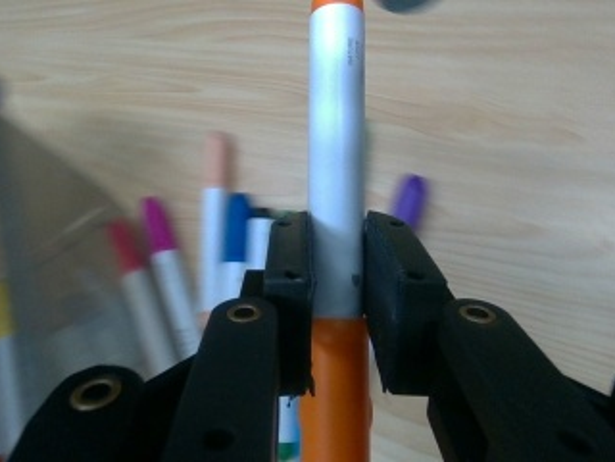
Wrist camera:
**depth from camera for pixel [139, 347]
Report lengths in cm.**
~26.3 cm.

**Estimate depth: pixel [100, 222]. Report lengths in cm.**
~30.8 cm.

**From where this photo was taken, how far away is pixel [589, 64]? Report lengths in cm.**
~24.5 cm.

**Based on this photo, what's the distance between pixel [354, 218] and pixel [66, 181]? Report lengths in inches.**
~12.3 in.

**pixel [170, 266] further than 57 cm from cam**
No.

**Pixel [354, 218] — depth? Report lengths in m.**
~0.100 m.

